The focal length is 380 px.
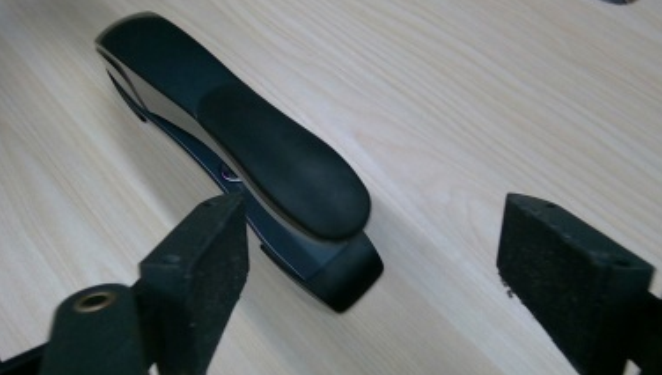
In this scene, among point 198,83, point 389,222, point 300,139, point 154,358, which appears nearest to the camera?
point 154,358

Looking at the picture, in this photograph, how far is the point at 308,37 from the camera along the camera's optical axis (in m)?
0.31

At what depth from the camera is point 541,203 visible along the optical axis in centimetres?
9.0

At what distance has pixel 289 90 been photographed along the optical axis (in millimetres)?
286

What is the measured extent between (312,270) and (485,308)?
0.10m

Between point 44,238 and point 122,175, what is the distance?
0.06 meters

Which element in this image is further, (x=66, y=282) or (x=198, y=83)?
(x=66, y=282)

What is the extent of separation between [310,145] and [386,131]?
4.91 inches

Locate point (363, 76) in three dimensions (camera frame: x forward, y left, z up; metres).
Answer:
(0.291, -0.025, 0.084)

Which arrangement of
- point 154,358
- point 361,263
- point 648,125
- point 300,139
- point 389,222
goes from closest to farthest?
point 154,358
point 300,139
point 361,263
point 389,222
point 648,125

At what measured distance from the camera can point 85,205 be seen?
249 millimetres

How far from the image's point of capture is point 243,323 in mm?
215

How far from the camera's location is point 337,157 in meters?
0.16

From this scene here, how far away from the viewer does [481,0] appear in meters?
0.32

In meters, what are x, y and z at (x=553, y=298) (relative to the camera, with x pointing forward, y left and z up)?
(0.078, -0.047, -0.023)

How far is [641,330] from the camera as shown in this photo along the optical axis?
65mm

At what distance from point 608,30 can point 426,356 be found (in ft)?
0.98

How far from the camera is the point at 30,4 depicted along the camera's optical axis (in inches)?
13.05

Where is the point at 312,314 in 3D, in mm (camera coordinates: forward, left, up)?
(216, 10, -72)

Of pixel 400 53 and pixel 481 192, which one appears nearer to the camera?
pixel 481 192

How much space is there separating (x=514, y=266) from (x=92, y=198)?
256 millimetres

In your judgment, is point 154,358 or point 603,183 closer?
point 154,358

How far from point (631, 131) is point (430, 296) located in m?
0.19
